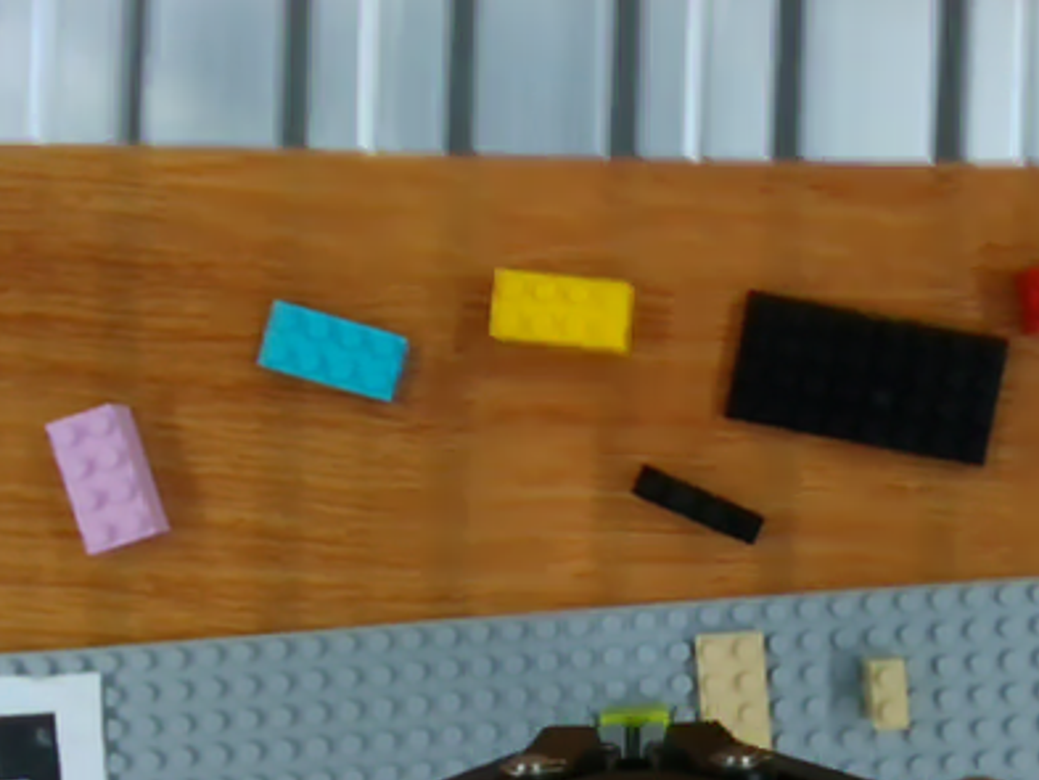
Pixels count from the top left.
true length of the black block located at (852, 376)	6 cm
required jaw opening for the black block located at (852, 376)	3 cm
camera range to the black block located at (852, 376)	28 cm
